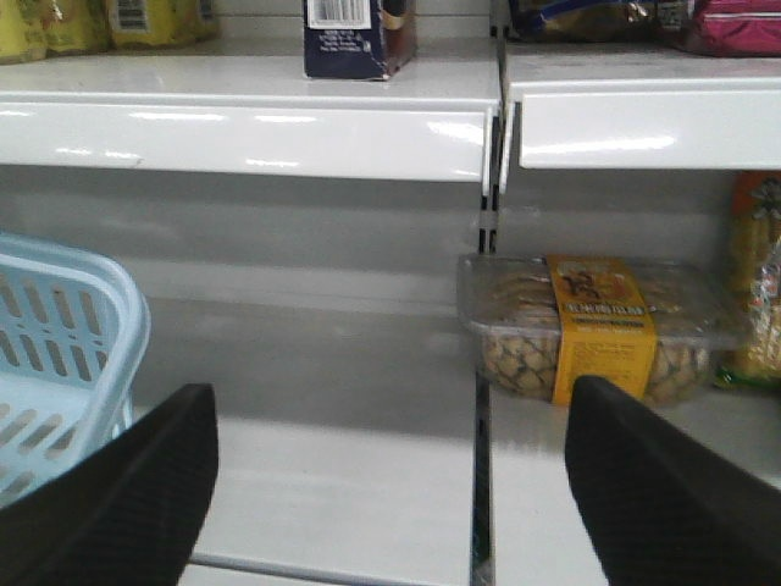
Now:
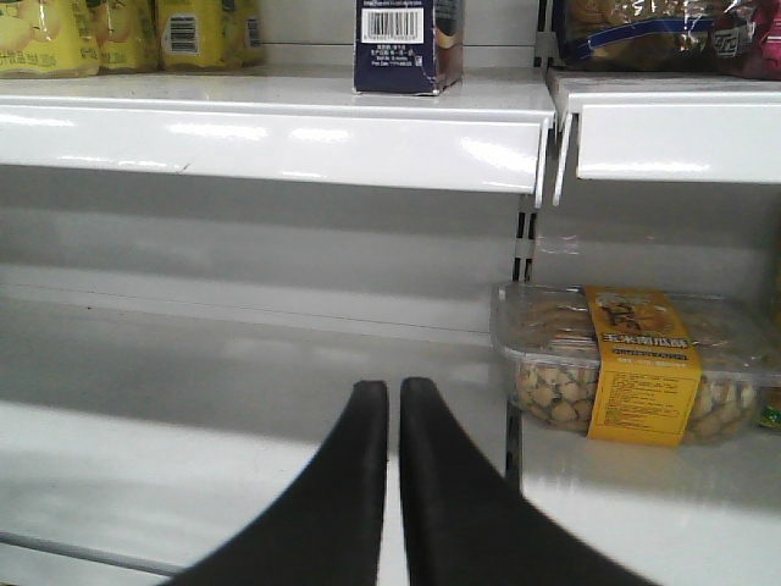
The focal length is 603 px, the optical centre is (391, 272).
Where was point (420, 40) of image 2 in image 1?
[367, 25]
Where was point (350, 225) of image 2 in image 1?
[317, 202]
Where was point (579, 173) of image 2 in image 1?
[522, 163]
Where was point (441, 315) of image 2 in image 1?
[410, 289]
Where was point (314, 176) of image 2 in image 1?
[266, 168]
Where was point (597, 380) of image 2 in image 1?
[559, 349]
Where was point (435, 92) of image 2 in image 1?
[385, 76]
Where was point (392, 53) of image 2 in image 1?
[340, 38]
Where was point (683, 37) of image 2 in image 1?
[632, 7]
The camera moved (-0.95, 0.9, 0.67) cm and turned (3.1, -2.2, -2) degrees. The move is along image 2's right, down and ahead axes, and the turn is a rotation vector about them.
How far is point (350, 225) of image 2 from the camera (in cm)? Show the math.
Same point in image 1: (317, 202)
Lens distortion: small
With the camera's turn undone = (317, 202) rotated by (-3.1, 2.2, 2) degrees = (343, 233)
Shift in y = 233 - 225 = 8 px, too small to triangulate
Estimated depth ≈ 64.4 cm
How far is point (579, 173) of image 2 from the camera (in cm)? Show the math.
Same point in image 1: (522, 163)
Lens distortion: small
With the camera's turn undone = (522, 163) rotated by (-3.1, 2.2, 2) degrees = (548, 201)
Shift in x = 548 - 579 = -31 px
Pixels from centre = 548 - 391 = 157 px
Depth = (focal length × move right - pixels from centre × move ahead) / shift = (603 × (-0.95) - 157 × 0.67) / (-31) = (-572.85 - 105.19) / (-31) = -678.04 / (-31) = 21.9 cm
